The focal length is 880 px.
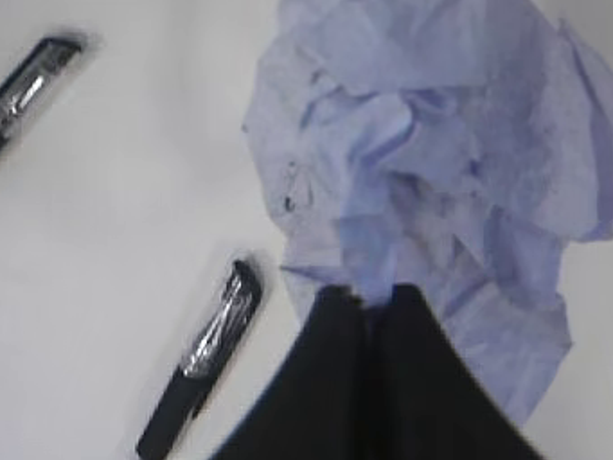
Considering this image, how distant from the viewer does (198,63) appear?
0.28 meters

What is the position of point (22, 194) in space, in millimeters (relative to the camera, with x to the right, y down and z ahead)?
(-94, -12, 303)

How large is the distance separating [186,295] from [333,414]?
0.689 feet

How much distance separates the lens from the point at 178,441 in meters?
0.30

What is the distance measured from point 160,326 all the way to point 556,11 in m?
0.16

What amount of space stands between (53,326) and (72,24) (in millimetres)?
100

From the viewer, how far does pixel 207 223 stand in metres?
0.29

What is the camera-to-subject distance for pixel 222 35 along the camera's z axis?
27.6 centimetres

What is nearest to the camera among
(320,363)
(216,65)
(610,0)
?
(320,363)

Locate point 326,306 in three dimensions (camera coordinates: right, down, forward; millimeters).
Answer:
(2, 9, 111)

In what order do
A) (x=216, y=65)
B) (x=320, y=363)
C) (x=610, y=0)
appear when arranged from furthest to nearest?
(x=216, y=65)
(x=610, y=0)
(x=320, y=363)

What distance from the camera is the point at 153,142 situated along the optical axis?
11.35 inches

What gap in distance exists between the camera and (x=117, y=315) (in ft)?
0.99

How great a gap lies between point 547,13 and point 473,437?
0.20 meters

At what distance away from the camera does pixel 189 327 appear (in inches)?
11.61

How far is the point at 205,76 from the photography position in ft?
0.92

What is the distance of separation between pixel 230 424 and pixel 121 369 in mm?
41

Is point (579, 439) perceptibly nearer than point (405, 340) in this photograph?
No

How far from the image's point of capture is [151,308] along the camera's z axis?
29.7cm

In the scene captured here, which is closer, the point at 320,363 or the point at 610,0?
the point at 320,363

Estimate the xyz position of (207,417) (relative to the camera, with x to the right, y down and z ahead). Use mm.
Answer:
(-31, 60, 298)

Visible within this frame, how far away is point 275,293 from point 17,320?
0.297 feet

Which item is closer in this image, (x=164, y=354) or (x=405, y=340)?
(x=405, y=340)
